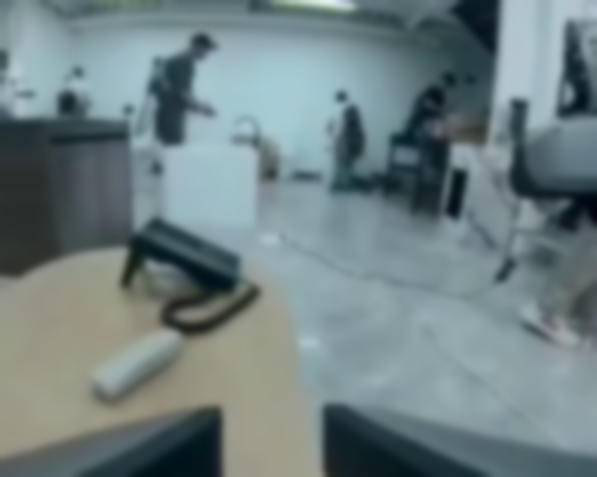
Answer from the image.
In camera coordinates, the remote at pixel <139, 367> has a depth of 0.35 m.
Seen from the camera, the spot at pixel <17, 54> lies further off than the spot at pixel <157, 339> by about 3.11 m.
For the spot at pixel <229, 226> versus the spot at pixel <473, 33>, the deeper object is the spot at pixel <473, 33>.
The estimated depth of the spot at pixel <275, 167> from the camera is 5.15 m.
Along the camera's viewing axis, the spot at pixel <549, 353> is 1.26 m out.
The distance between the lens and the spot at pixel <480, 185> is 2.62 m.
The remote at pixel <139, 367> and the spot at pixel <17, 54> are 5.46 m apart.
